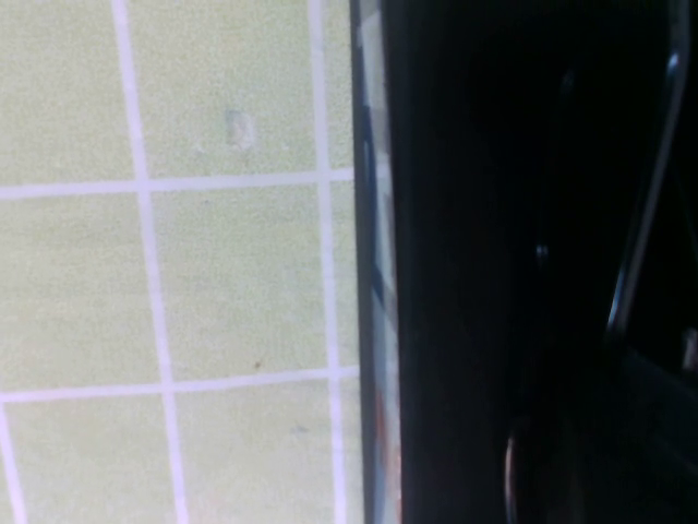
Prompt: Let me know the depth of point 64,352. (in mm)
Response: ~160 mm.

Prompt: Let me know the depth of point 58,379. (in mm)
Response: ~161 mm.

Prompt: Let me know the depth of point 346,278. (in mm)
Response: ~161 mm.

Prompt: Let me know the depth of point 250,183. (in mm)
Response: ~153 mm.

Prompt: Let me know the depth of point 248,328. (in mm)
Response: ~161 mm.

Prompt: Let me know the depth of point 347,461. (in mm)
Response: ~173 mm.

